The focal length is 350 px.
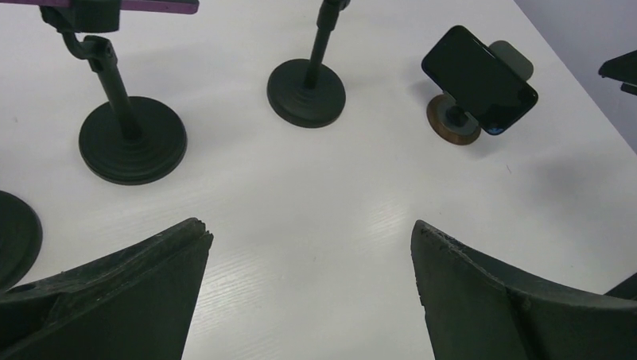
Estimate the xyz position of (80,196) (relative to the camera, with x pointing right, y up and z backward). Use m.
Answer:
(-0.254, -0.018, -0.364)

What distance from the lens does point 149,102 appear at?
417 millimetres

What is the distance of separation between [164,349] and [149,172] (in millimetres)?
314

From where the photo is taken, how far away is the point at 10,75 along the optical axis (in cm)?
40.3

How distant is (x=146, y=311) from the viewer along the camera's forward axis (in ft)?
0.317

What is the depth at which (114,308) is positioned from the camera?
0.082 m

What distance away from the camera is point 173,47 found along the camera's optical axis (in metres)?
0.478

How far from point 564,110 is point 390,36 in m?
0.353

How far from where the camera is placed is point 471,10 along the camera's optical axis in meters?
0.695

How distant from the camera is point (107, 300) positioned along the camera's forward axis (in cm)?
7.9

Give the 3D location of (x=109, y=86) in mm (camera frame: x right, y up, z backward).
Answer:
(-188, 84, -308)

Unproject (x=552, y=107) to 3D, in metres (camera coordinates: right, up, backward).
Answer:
(0.427, 0.132, -0.627)

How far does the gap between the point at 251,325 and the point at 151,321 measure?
0.900 ft

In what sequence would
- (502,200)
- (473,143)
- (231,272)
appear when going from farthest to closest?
(473,143)
(502,200)
(231,272)

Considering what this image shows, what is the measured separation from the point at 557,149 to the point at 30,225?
2.419 feet

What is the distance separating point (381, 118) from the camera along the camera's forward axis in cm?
51.4

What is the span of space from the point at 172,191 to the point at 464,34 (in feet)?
1.385

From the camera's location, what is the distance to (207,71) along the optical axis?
47.4cm

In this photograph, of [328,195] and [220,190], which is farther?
[328,195]

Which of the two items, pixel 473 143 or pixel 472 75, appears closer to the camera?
pixel 472 75

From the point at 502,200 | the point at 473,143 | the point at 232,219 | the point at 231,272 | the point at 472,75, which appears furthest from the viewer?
the point at 473,143

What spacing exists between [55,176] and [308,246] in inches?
11.24

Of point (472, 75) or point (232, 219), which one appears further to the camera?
point (472, 75)
